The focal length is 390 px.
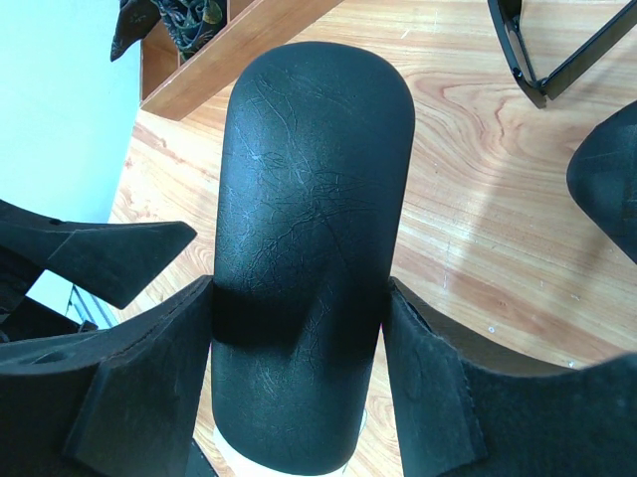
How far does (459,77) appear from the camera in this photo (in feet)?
0.797

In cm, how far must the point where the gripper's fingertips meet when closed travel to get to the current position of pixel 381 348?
13.5

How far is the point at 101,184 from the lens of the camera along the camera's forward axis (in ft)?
2.033

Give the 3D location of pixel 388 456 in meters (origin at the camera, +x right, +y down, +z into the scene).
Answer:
(0.047, 0.143, 0.248)

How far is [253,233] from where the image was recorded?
11.9cm

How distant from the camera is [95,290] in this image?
24.0 cm

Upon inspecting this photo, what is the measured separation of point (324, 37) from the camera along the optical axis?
326 mm

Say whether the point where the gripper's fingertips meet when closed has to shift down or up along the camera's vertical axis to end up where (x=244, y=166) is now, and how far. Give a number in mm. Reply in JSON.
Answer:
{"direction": "up", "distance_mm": 41}

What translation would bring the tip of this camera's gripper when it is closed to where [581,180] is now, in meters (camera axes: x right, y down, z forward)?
(0.124, -0.044, 0.020)

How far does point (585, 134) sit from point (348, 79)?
154mm

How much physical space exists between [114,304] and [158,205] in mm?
269

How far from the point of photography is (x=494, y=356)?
0.246ft

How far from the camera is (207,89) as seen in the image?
421 millimetres

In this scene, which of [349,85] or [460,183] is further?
[460,183]

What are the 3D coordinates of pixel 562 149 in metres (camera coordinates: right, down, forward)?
(0.130, -0.045, 0.201)

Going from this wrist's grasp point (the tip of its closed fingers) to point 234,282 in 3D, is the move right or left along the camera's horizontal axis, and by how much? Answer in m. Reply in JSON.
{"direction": "left", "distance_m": 0.020}

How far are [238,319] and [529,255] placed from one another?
0.162 metres

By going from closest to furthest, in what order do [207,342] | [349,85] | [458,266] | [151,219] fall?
[349,85] → [207,342] → [458,266] → [151,219]

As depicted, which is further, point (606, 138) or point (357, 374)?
point (606, 138)

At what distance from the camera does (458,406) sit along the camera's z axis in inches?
2.69

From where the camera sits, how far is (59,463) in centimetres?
6.1

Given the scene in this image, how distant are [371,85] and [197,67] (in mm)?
327

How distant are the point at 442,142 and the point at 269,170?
16.7cm

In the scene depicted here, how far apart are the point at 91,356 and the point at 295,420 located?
0.245 feet

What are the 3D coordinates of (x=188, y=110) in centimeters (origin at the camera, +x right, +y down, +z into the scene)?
(-15.1, -14.9, 45.9)

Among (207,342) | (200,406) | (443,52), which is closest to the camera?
(207,342)

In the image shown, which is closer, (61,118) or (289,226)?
(289,226)
